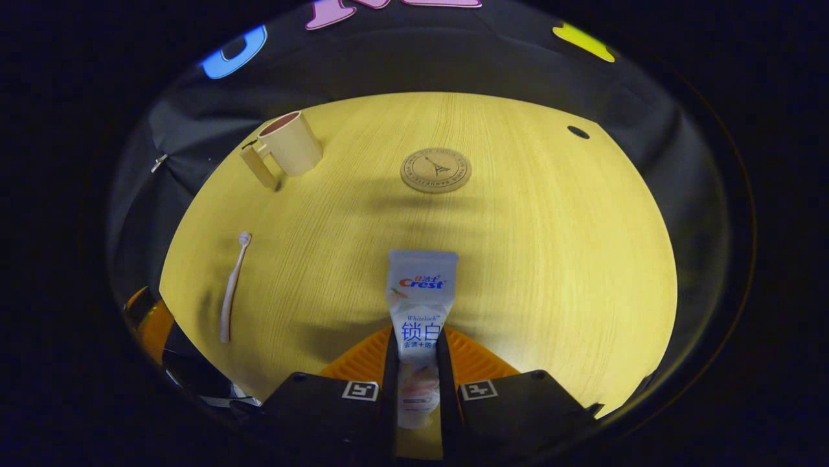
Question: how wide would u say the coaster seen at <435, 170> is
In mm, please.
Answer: That'd be about 92 mm.

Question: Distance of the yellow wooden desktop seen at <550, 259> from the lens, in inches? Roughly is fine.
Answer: Roughly 7 in.

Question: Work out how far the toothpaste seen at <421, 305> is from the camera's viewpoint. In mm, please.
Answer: It's roughly 120 mm from the lens.

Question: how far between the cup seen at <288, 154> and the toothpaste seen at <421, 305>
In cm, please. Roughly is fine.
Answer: Approximately 29 cm.

